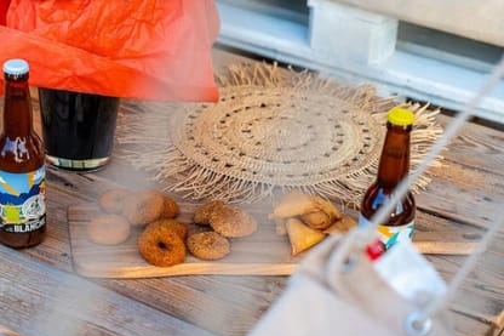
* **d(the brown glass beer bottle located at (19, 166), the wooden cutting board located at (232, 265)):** 27 cm
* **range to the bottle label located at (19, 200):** 182 cm
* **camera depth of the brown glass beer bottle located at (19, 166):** 181 cm
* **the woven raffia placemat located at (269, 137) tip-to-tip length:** 43 cm
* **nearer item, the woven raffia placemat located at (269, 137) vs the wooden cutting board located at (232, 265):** the wooden cutting board
